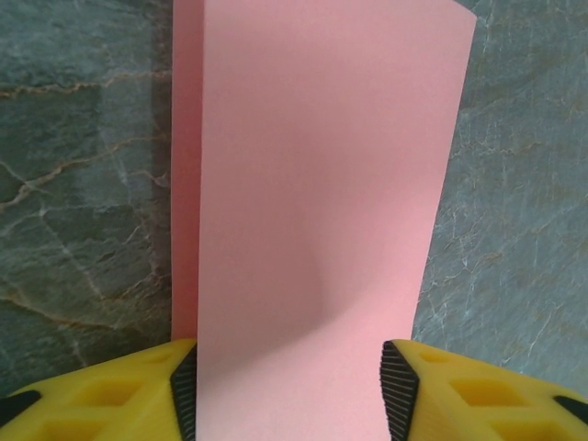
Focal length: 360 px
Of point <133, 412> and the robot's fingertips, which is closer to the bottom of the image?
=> Point <133, 412> is closer to the bottom edge than the robot's fingertips.
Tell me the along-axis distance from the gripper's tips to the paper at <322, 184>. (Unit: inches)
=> 1.1 inches along the approach axis.
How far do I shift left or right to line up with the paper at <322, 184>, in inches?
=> Roughly 0.3 inches to the right for the paper at <322, 184>.
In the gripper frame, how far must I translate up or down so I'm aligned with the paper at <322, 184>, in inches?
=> Just 1.4 inches up.
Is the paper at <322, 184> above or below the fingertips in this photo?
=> In the photo, the paper at <322, 184> is above the fingertips.
